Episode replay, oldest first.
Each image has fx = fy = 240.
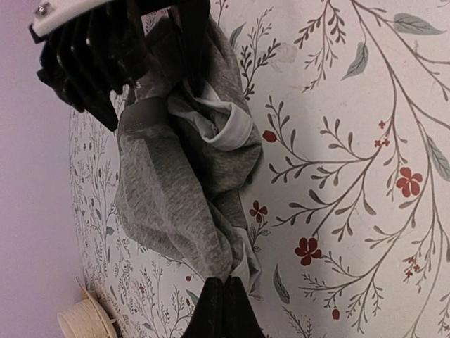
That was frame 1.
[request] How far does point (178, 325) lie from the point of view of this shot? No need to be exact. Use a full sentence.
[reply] From the viewpoint of this photo, point (178, 325) is 24 cm away.
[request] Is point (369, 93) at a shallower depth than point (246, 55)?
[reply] Yep.
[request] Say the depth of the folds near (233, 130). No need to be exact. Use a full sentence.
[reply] The folds near (233, 130) are at a depth of 14 cm.
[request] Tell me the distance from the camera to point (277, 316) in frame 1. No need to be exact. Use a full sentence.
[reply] From where the picture was taken, point (277, 316) in frame 1 is about 16 cm away.
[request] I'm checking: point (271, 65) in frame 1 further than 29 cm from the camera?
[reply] Nope.
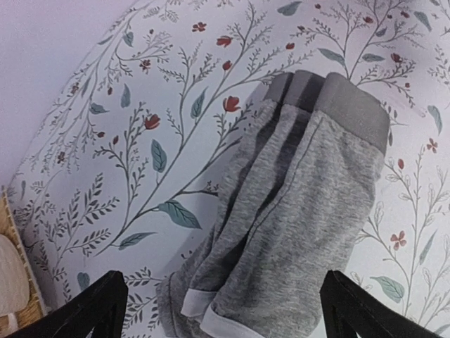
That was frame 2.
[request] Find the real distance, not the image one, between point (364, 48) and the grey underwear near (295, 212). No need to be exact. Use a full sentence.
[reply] From point (364, 48) to the grey underwear near (295, 212) it is 17 cm.
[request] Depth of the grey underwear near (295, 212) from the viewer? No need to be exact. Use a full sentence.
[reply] The photo places the grey underwear near (295, 212) at a depth of 14 cm.
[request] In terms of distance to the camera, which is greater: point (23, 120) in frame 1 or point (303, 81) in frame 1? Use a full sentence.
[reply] Between point (303, 81) in frame 1 and point (23, 120) in frame 1, the one that lies farther from the camera is point (23, 120) in frame 1.
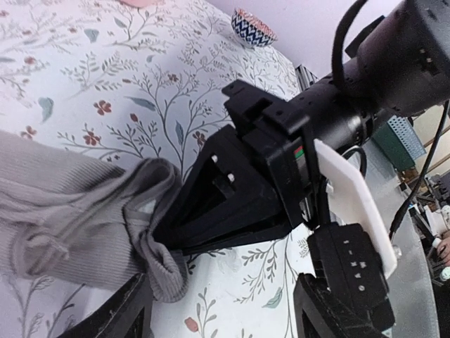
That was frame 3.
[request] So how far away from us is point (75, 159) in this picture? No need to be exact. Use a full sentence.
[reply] Judging by eye, point (75, 159) is 13 cm from the camera.
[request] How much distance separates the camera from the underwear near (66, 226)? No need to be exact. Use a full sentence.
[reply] The depth at the underwear near (66, 226) is 12 cm.
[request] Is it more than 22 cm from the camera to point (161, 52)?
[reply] Yep.
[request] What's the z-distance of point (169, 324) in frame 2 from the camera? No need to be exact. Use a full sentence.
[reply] Along the camera's viewing axis, point (169, 324) in frame 2 is 15 cm out.
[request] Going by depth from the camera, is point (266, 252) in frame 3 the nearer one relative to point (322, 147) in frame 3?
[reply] Nope.
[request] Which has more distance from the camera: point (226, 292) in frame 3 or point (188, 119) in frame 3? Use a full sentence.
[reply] Checking point (188, 119) in frame 3 against point (226, 292) in frame 3, the farther from the camera turns out to be point (188, 119) in frame 3.
